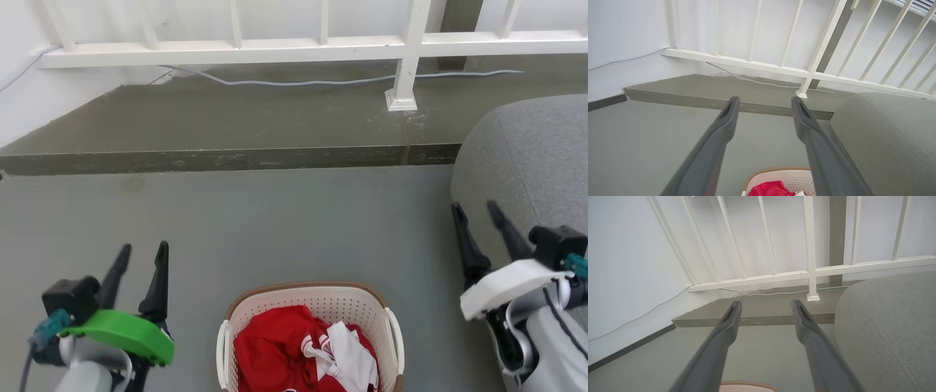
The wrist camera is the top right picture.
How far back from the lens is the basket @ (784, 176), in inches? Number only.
17.9
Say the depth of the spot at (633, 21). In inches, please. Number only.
21.0
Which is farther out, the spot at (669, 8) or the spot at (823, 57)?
spot at (823, 57)
